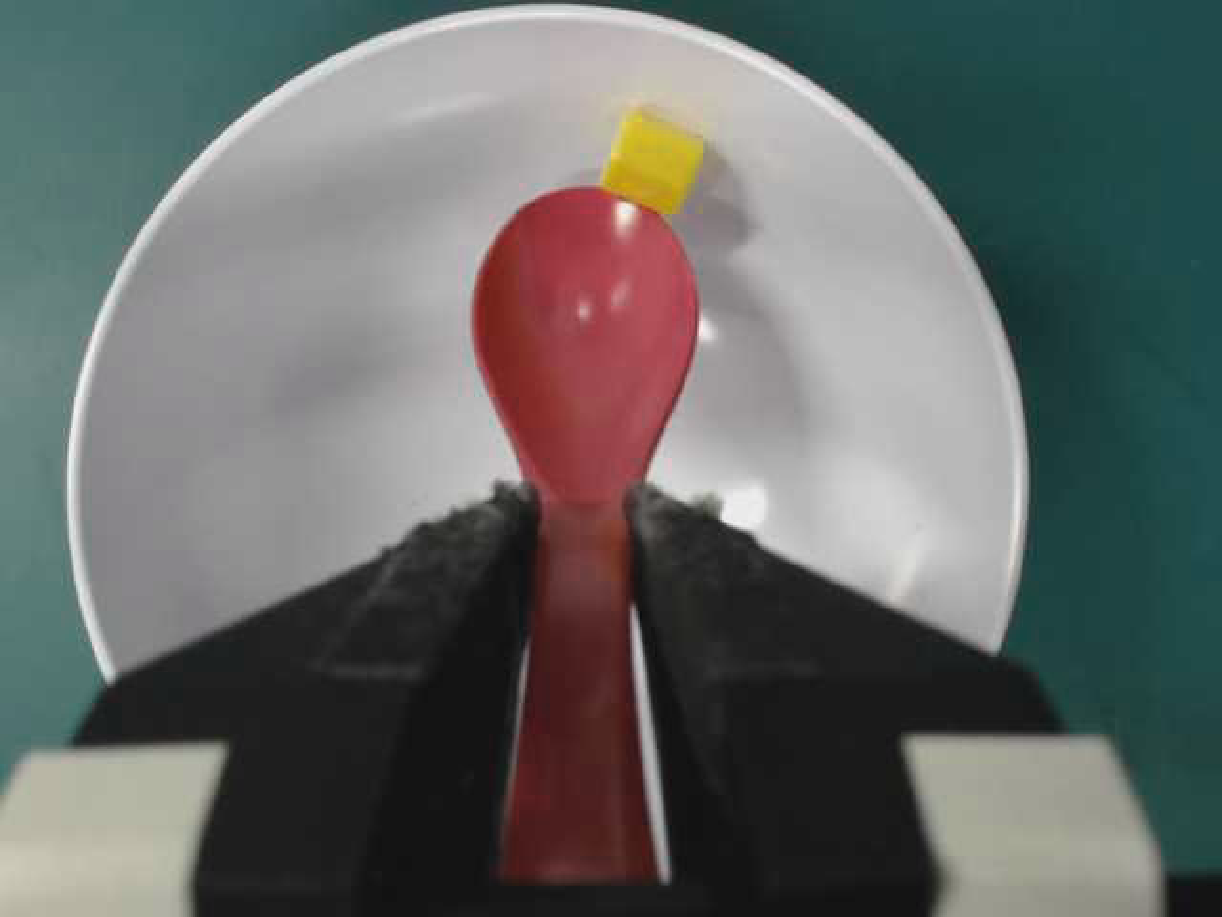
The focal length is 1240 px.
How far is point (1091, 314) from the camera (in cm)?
26.4
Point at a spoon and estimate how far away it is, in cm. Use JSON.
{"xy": [585, 375], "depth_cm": 17.9}
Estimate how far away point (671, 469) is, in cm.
26.3
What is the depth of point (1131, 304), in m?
0.264
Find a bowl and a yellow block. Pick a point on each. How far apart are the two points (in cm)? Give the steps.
Bowl: pixel (266, 363), depth ≈ 24.3 cm
Yellow block: pixel (650, 157), depth ≈ 23.2 cm
Gap across the image ≈ 8.3 cm
Depth gap = 24.3 - 23.2 = 1.1 cm
Total distance = √(gap across the image² + depth gap²) = √(8.3² + 1.1²) = 8.4 cm
